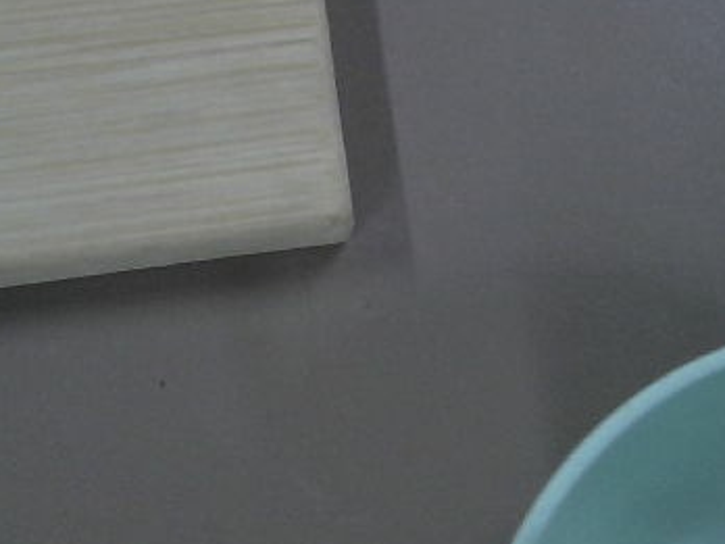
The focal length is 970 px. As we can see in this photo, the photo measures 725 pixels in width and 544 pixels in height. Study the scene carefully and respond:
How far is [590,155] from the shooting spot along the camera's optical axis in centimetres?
21.8

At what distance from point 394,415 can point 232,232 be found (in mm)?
52

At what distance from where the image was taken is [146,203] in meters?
0.202

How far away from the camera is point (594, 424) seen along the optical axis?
0.676ft

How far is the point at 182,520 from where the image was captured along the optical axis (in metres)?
0.202

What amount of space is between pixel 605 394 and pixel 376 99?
0.275ft

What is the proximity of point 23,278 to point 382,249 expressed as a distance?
75 mm

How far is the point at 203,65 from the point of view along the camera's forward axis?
0.680 feet

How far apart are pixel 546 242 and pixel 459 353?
0.032m

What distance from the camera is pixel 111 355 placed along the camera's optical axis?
20.9 cm

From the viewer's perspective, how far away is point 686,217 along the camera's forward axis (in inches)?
8.48

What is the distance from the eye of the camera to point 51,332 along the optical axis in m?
0.211

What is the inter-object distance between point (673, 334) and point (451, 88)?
7.5 cm

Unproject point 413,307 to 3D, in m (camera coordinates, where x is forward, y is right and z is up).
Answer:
(0.211, 0.011, -0.008)

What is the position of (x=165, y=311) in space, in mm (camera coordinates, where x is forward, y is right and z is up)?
(211, -42, -9)

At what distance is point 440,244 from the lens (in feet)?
0.703

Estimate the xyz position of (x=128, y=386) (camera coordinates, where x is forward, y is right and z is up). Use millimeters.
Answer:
(208, -49, -24)

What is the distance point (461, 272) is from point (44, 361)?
0.091m
